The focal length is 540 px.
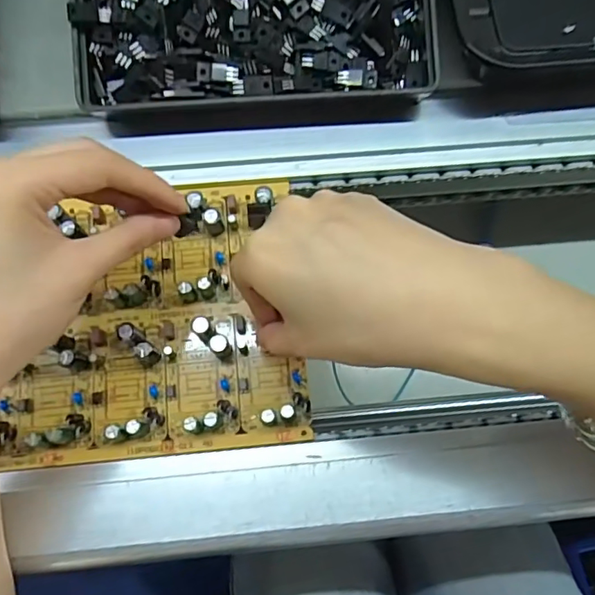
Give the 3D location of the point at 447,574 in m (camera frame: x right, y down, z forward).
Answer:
(0.121, 0.224, 0.422)

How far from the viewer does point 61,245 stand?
0.209 m

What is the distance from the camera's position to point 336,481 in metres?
0.263

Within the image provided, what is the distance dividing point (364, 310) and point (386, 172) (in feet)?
0.520

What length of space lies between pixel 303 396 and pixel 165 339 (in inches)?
3.21

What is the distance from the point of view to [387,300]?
18.5 centimetres

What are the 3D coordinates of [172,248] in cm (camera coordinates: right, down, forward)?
(-7.1, -2.8, 30.9)

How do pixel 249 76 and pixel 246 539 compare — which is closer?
pixel 246 539

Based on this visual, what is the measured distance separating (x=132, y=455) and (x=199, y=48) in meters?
0.220

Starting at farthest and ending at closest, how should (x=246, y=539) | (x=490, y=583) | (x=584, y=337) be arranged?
(x=490, y=583) > (x=246, y=539) > (x=584, y=337)

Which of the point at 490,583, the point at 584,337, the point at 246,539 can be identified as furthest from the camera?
the point at 490,583

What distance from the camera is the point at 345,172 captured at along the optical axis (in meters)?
0.322

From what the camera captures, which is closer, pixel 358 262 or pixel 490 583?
pixel 358 262

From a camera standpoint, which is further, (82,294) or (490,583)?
(490,583)

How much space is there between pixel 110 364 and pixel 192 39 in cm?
18.1

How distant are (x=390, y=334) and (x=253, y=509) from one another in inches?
5.05

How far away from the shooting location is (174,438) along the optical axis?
0.281 meters

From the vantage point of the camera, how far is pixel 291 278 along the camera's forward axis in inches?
7.85

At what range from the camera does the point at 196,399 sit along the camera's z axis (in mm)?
285

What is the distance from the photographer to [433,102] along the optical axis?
34.4 centimetres

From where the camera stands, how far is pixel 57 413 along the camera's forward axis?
0.930 feet

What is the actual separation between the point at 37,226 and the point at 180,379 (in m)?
0.116

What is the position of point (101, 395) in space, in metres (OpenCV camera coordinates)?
(-0.104, 0.053, 0.286)
